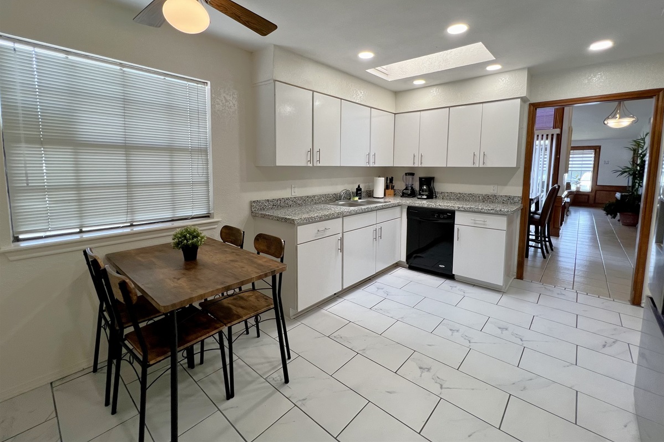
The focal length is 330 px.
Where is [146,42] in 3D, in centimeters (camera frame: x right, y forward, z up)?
(-132, 235, 128)

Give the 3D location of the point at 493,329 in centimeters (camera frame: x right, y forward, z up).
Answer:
(135, 274, -91)

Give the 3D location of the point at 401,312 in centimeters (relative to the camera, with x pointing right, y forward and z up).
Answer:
(64, 305, -85)

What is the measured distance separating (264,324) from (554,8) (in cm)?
313

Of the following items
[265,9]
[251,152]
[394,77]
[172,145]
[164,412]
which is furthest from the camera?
[394,77]

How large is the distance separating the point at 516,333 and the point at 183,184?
3.01 meters

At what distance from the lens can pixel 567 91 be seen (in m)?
3.41

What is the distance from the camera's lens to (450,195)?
14.2ft

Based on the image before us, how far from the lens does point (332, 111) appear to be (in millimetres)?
3472

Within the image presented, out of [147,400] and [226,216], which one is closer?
[147,400]

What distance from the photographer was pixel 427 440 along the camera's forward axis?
166 cm

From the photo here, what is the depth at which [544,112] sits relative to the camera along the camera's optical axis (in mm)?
6071

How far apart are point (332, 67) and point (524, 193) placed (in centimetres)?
256

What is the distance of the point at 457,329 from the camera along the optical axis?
2.74 m

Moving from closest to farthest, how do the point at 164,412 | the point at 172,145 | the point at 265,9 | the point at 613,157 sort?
the point at 164,412
the point at 265,9
the point at 172,145
the point at 613,157

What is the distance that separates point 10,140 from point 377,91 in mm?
3455

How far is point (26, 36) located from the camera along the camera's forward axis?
1.88 m

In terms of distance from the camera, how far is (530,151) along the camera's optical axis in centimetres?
368

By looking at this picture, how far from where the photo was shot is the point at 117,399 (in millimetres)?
1939

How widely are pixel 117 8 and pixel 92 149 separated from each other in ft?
3.13

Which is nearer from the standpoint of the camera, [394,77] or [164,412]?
[164,412]

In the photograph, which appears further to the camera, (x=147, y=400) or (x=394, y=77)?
(x=394, y=77)

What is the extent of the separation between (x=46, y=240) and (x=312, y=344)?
6.21 ft
